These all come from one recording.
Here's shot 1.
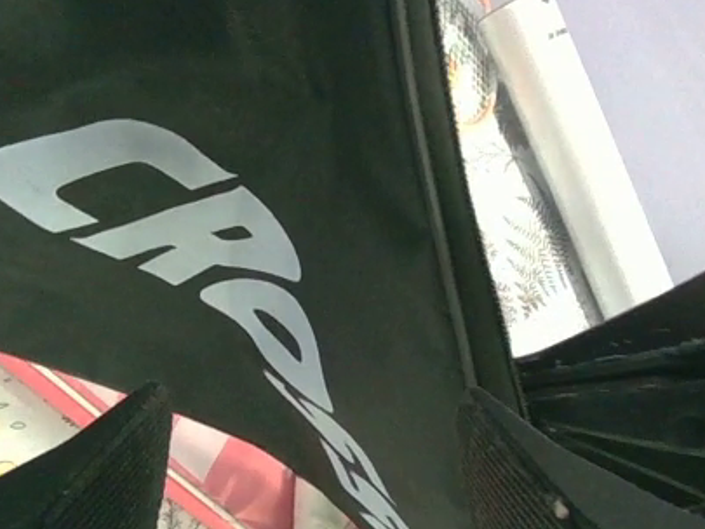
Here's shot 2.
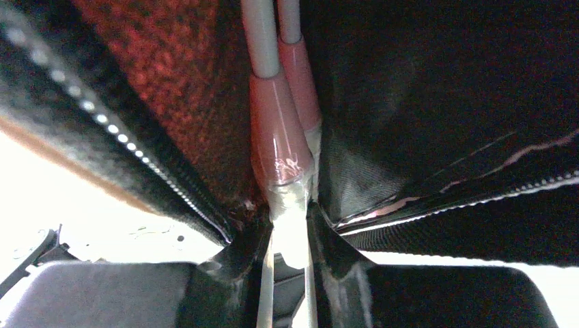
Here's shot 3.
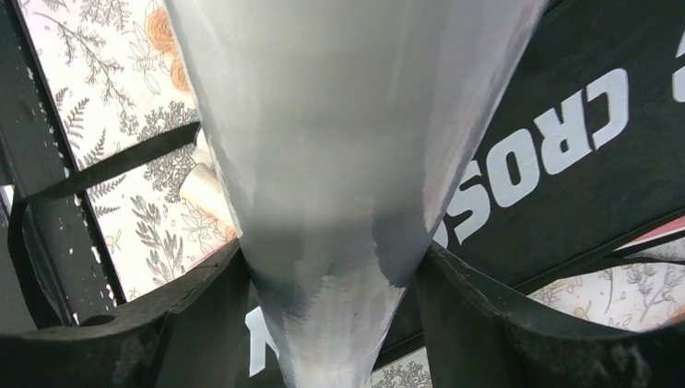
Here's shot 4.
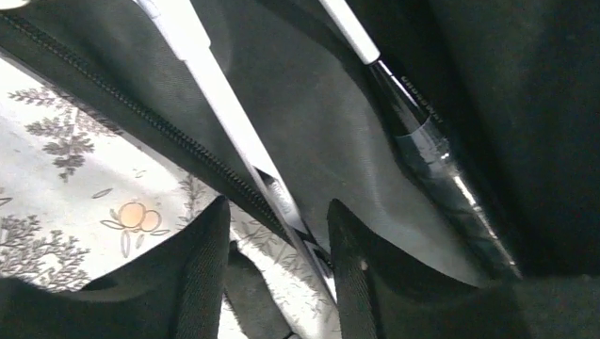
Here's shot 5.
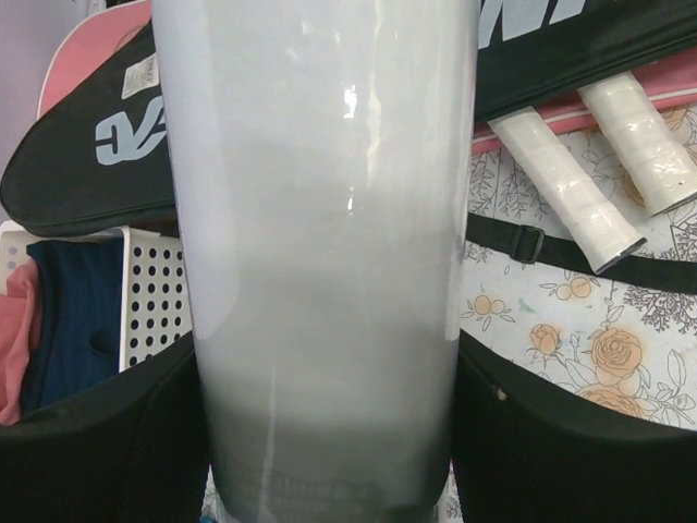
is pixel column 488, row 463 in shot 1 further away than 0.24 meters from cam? No.
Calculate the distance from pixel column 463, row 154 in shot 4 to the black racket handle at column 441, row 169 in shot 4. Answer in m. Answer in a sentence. They're about 0.011 meters apart.
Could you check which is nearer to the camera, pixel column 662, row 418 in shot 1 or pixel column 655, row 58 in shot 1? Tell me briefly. Pixel column 662, row 418 in shot 1, it seems.
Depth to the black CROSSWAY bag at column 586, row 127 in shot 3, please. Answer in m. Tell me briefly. Depth: 0.315 meters.
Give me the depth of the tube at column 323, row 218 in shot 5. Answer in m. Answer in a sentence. The depth is 0.080 meters.
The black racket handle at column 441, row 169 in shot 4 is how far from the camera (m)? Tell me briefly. Looks like 0.171 meters.
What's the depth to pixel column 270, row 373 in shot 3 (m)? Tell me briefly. Somewhere near 0.316 meters.
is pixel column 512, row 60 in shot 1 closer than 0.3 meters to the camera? No.
